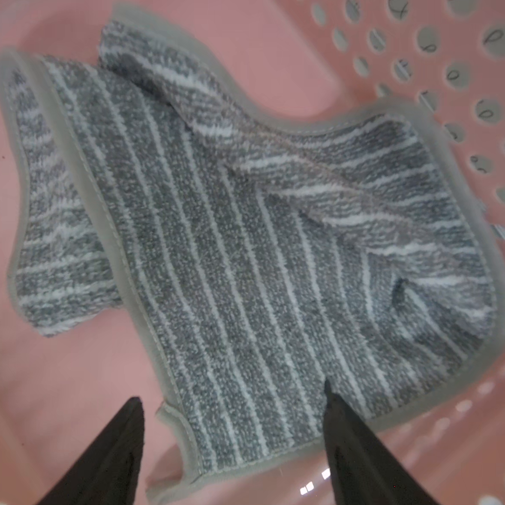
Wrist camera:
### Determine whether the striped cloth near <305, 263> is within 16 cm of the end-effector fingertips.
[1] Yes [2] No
[1] Yes

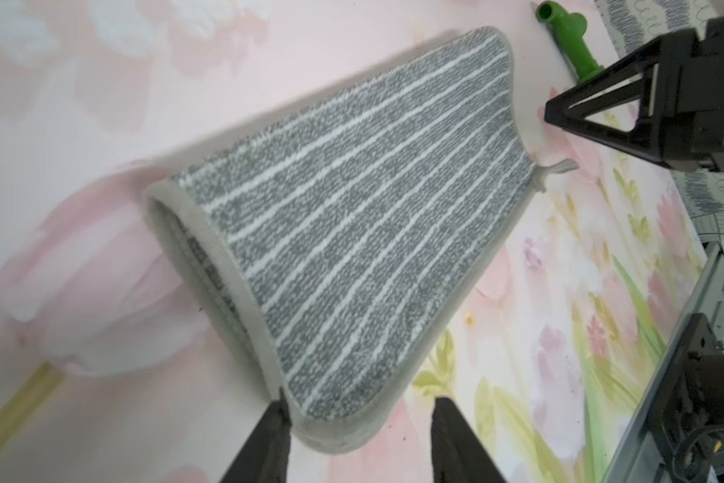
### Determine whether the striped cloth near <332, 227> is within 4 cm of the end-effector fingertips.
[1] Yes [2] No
[2] No

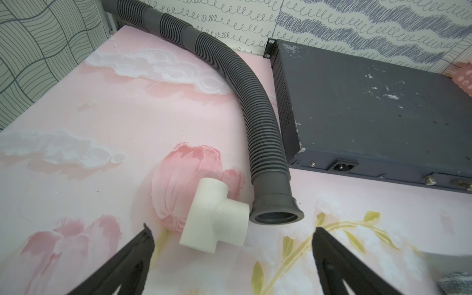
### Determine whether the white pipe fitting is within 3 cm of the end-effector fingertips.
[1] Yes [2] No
[2] No

